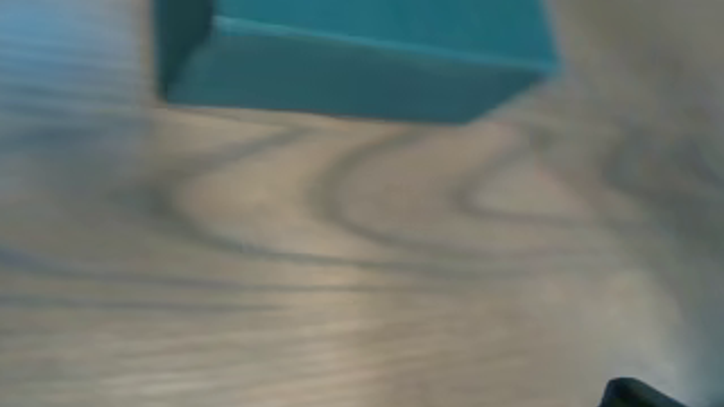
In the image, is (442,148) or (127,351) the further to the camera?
(442,148)

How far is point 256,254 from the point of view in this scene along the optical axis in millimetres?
370

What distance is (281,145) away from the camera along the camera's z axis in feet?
1.300

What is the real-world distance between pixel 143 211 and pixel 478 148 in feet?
0.736

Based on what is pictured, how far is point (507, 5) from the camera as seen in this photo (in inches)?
15.83

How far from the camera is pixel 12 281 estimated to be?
301mm

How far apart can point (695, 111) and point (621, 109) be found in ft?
0.289

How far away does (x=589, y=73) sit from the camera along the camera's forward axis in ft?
1.832

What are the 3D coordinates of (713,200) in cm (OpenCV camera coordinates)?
(25.7, -0.4, 59.2)

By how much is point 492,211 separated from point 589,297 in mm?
85

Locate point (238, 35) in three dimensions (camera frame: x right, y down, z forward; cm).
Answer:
(-5.3, -7.3, 30.9)

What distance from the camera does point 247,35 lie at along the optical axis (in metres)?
0.311

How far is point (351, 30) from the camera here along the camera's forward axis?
1.109 ft

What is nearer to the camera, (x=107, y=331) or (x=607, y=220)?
(x=107, y=331)

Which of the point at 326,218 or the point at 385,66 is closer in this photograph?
the point at 385,66

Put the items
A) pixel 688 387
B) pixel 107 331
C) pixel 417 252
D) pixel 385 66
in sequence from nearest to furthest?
pixel 107 331 → pixel 385 66 → pixel 417 252 → pixel 688 387

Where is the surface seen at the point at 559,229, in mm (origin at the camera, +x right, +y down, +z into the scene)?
(123, 15, 494)

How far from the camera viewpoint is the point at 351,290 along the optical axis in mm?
394

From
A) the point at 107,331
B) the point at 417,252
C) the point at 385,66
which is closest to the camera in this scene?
the point at 107,331

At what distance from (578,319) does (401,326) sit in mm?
131

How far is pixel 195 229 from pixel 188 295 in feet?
0.107

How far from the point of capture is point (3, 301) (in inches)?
11.66

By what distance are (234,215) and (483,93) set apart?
158mm
